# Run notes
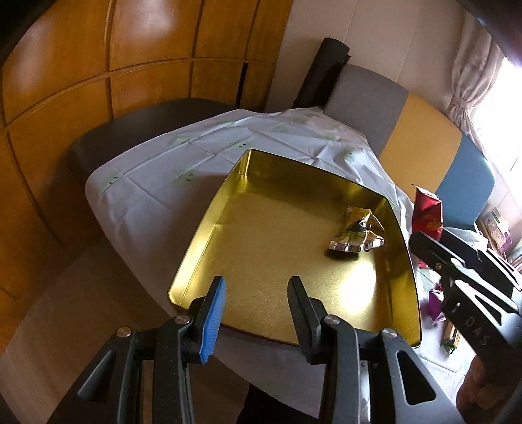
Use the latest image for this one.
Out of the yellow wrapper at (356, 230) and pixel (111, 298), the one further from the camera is pixel (111, 298).
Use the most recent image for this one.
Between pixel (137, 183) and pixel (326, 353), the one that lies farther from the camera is pixel (137, 183).
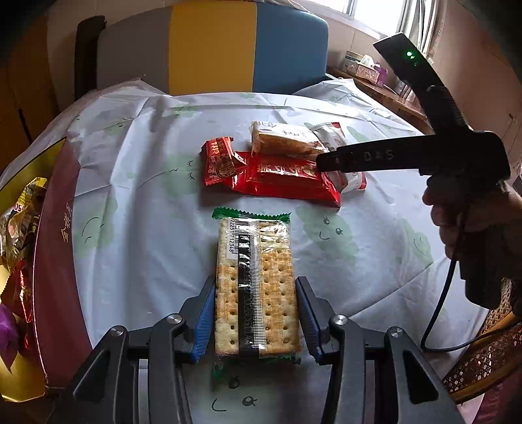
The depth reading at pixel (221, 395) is 8.4 centimetres.
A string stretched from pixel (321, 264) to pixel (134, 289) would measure 13.7 centimetres.
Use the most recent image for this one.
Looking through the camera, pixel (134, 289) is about 11.5 centimetres away.
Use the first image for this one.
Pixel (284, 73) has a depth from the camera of 110.8 centimetres.
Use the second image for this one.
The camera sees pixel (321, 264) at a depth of 14.4 centimetres.
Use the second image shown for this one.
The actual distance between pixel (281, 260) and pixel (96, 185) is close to 20.4 centimetres.
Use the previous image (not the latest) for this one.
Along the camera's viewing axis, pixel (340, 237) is 26.2 centimetres out.
